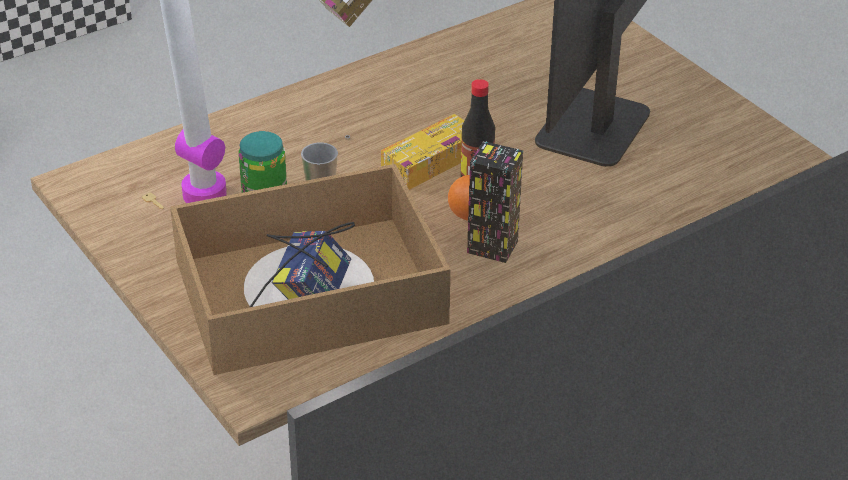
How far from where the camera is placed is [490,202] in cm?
271.6

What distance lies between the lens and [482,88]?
9.166 feet

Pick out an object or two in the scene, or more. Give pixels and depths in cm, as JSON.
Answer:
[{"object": "box", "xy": [309, 270], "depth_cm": 259.6}]

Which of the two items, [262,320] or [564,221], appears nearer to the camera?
[262,320]

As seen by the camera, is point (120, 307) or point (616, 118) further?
point (120, 307)

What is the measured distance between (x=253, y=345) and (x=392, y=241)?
0.386 m

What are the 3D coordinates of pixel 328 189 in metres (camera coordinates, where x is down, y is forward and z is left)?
(-0.088, 2.784, 0.166)

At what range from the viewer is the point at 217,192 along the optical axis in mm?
2885

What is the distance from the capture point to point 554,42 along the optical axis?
2.711 meters

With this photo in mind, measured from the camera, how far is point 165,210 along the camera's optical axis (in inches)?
113.92

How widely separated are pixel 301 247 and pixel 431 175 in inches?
16.33

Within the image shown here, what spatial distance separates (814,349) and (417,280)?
839 millimetres

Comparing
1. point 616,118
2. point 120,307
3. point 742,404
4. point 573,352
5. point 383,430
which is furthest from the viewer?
point 120,307

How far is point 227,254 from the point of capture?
9.168 feet

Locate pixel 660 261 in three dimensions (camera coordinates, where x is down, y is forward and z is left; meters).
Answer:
(0.034, 2.507, -0.371)

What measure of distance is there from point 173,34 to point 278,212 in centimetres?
35.7

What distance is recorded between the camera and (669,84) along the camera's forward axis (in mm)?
3222

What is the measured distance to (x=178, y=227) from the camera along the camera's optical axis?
2666mm
